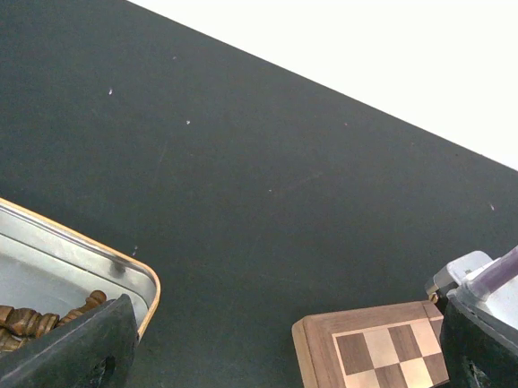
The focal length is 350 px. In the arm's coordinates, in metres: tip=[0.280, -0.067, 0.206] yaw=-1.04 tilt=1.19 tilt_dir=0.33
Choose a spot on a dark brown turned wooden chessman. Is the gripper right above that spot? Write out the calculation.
Dark brown turned wooden chessman: at (22, 322)
Where the gripper would land: below the image
Error right in the image ≈ -0.098 m
Error up in the image ≈ 0.042 m
Image right, in the arm's axes = (cos(yaw), sin(yaw)) = (cos(-1.04), sin(-1.04)) = (0.506, -0.862)
Image up, in the arm's axes = (-sin(yaw), cos(yaw)) = (0.862, 0.506)
Move = error right × image right + error up × image up = -0.098 × (0.506, -0.862) + 0.042 × (0.862, 0.506) = (-0.013, 0.106) m
New position = tip + move = (0.280, -0.067) + (-0.013, 0.106) = (0.267, 0.039) m
Distance to move = √((-0.013)² + 0.106²) = 0.107 m
Lined up (within 0.02 m)? 0.107 ≥ 0.02, so no
